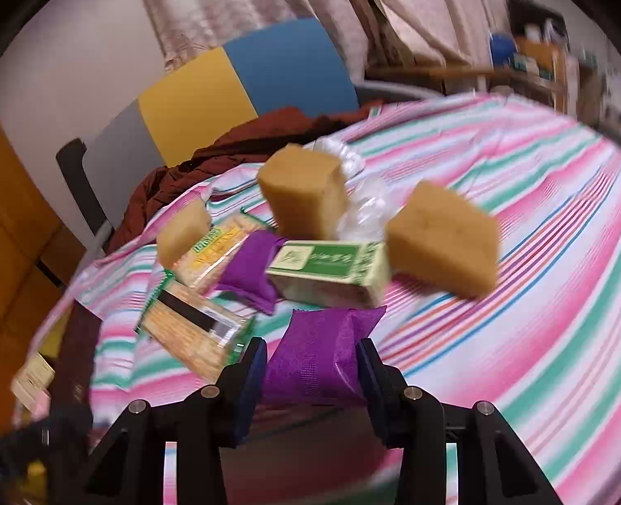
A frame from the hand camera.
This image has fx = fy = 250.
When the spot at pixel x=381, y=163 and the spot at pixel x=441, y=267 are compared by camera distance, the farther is the spot at pixel x=381, y=163.
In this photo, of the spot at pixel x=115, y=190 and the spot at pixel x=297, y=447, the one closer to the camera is the spot at pixel x=297, y=447.
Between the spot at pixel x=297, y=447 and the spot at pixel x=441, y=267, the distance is 12.0 cm.
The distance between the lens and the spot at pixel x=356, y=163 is 26.6 cm.
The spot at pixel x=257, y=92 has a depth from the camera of 73.8 cm.
